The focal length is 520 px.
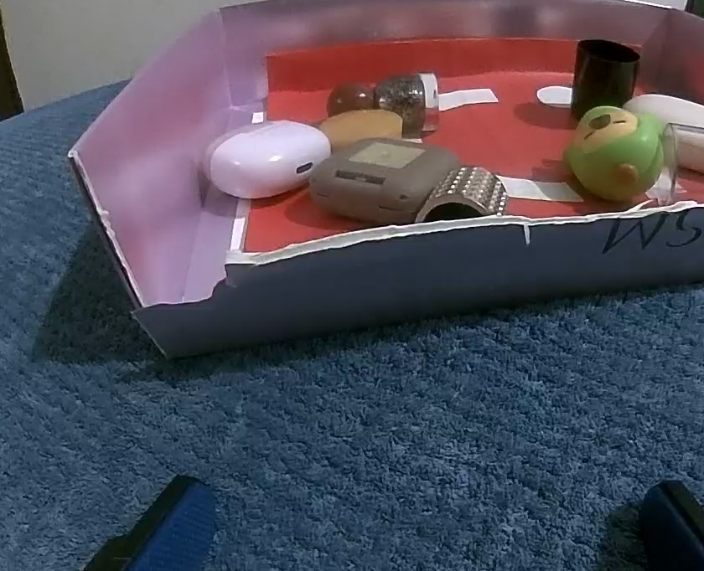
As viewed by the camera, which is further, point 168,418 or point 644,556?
point 168,418

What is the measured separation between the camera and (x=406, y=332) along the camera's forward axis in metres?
0.147

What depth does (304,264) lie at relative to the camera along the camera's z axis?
0.119 meters

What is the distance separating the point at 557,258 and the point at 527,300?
2.1 centimetres

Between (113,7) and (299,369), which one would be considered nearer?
(299,369)

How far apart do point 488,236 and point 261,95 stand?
23.6cm

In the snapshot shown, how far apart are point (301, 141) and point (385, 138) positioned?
3.4 centimetres

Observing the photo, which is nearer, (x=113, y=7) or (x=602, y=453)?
(x=602, y=453)

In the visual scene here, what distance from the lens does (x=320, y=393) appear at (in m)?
0.134

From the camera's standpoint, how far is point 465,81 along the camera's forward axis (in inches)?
11.98

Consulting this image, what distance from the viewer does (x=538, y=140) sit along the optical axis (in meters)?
0.247

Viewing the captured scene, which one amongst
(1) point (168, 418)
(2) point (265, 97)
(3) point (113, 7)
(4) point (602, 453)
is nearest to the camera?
(4) point (602, 453)

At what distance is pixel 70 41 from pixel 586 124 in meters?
1.284

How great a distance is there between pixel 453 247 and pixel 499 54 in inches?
9.32

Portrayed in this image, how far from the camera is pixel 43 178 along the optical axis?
277 mm

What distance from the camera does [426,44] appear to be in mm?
295

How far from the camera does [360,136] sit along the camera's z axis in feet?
0.724

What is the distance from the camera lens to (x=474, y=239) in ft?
0.393

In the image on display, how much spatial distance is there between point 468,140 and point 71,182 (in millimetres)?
219

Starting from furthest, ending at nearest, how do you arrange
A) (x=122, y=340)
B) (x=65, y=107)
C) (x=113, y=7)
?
(x=113, y=7) → (x=65, y=107) → (x=122, y=340)

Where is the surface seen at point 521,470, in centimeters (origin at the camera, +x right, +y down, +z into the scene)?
(3.9, 4.3, 11.0)

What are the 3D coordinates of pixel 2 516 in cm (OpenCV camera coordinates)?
(-10.1, 6.0, 10.9)

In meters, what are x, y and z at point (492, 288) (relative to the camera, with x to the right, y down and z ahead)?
(0.038, 0.000, 0.139)
